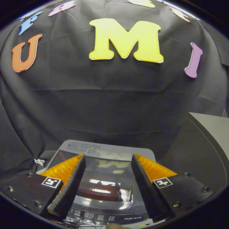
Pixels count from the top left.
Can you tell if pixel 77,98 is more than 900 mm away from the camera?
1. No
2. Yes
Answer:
1.
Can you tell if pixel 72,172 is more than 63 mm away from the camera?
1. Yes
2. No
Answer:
1.
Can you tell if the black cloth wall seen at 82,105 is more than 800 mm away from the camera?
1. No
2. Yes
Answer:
1.
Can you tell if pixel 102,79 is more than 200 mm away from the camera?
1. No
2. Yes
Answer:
2.
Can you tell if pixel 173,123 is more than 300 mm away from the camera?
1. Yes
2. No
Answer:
1.
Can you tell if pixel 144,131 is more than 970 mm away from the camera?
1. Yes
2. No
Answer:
2.
